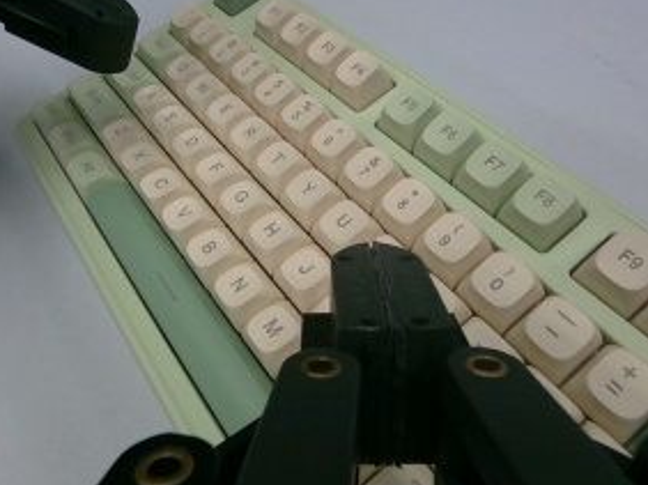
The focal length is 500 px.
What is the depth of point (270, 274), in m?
0.160
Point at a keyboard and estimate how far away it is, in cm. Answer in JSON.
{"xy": [265, 150], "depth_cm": 18.3}
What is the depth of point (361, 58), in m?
0.189
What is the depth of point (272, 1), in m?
0.221
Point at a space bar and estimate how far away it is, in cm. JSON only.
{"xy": [228, 375], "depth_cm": 14.2}
